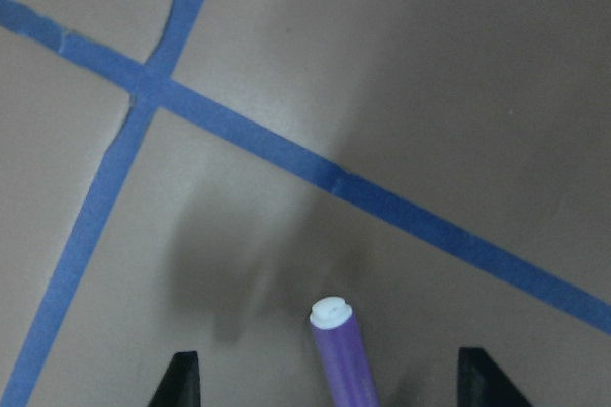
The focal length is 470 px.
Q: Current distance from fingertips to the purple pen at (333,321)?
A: 1.5 centimetres
